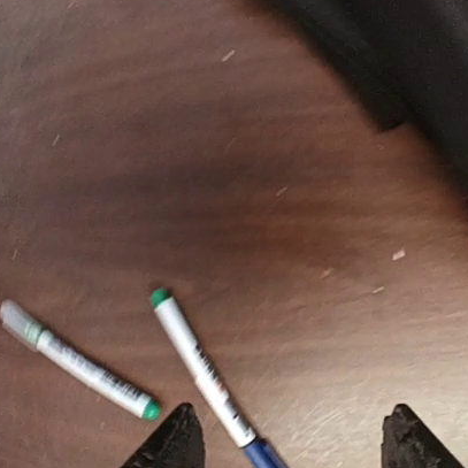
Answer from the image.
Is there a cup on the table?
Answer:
No, there isn't one.
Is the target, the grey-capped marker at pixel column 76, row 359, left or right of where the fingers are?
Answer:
Left
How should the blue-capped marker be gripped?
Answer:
Gently, across the middle of its barrel.
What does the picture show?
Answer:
Two white markers with green ends lie on a scratched dark brown wooden surface, with something black at the upper right and dark gripper fingers at the bottom edge.
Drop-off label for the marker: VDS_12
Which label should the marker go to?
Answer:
The marker should go to VDS_12.
